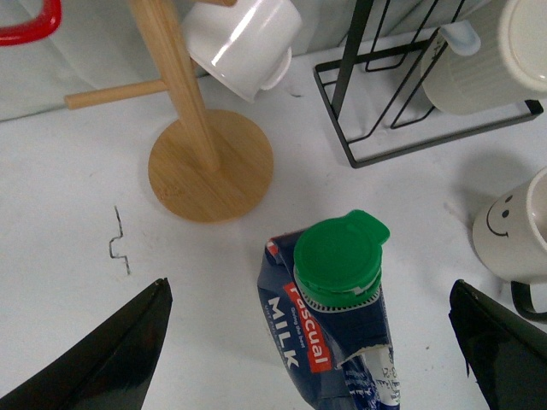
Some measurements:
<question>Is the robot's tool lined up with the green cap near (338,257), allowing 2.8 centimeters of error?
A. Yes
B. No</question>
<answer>A</answer>
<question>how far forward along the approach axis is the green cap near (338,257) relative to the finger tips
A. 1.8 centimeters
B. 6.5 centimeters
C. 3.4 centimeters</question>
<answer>A</answer>
